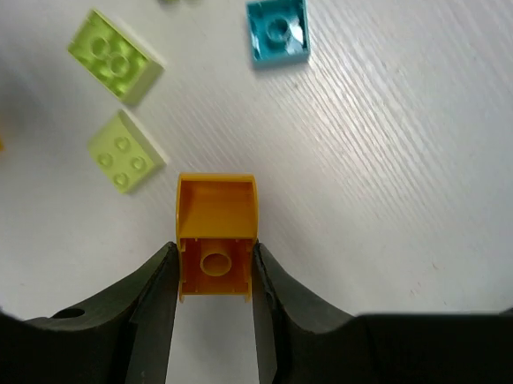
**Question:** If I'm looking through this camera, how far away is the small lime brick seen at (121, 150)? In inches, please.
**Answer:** Approximately 9 in

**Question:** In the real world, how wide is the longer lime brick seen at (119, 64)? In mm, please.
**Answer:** Approximately 32 mm

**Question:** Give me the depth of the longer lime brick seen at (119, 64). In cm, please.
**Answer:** Approximately 21 cm

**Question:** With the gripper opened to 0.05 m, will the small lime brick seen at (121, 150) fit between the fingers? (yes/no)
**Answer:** Yes

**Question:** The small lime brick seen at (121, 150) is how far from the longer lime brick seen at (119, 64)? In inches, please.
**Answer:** Approximately 2 in

